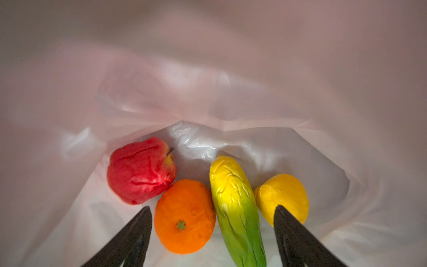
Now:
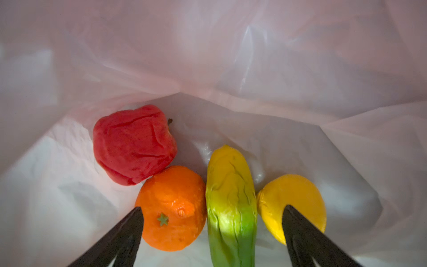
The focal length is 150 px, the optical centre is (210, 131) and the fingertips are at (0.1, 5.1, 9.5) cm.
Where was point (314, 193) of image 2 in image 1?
[298, 189]
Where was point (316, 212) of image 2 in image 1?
[301, 205]
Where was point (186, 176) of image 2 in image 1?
[192, 186]
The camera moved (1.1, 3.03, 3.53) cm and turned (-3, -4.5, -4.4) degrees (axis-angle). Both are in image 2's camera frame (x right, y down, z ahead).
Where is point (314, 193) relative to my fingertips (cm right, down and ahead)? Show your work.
Same point in image 1: (298, 189)
Lens distortion: small, but non-square pixels can throw off triangulation
Depth by eye ≈ 12.6 cm
Right of the camera ≈ 8.7 cm
Down from the camera ≈ 4.9 cm
From the fingertips = (right, down, depth) − fingertips = (8.7, 4.9, 12.6) − (0.1, 5.1, 9.5) = (8.6, -0.2, 3.1) cm
Would closing now pinch that exact spot? no
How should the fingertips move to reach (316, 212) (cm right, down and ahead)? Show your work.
Same point in image 1: (301, 205)
Lens distortion: small
With the camera's turn undone = (301, 205) rotated by (3, 4.5, 4.4) degrees = (309, 206)
Shift in x = 309 − 316 = -7 px, too small to triangulate
Depth by eye ≈ 12.0 cm
Right of the camera ≈ 8.5 cm
Down from the camera ≈ 6.1 cm
From the fingertips = (right, down, depth) − fingertips = (8.5, 6.1, 12.0) − (0.1, 5.1, 9.5) = (8.4, 1.0, 2.5) cm
Would closing now pinch that exact spot? no
